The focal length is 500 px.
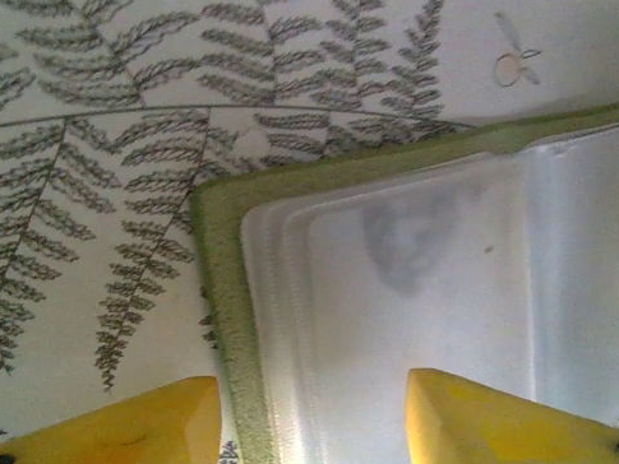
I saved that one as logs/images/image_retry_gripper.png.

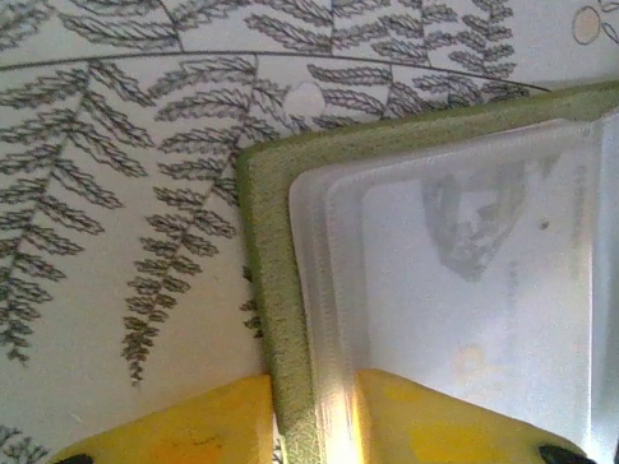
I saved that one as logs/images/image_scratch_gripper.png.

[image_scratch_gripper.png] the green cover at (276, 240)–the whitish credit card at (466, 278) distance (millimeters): 41
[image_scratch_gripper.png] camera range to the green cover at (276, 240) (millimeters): 82
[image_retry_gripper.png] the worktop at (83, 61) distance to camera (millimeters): 80
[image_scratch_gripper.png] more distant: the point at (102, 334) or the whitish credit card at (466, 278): whitish credit card at (466, 278)
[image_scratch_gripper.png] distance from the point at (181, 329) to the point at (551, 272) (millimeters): 79
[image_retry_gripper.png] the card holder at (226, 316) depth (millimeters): 100
